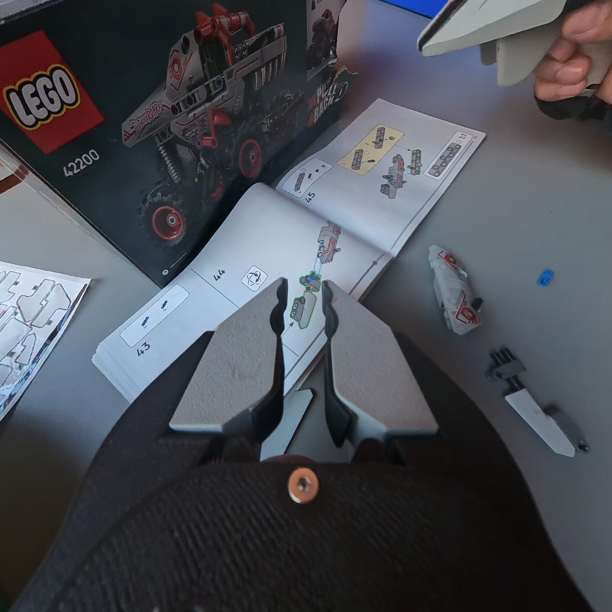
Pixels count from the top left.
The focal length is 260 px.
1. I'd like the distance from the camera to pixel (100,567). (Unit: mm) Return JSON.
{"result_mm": 40}
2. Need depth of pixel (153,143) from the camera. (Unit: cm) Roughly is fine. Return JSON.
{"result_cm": 14}
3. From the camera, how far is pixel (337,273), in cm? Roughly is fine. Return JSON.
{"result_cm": 18}
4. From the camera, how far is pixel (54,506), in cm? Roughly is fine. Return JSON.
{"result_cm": 14}
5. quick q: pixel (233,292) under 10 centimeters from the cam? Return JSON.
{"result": false}
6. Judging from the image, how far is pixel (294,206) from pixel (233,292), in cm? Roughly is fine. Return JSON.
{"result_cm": 8}
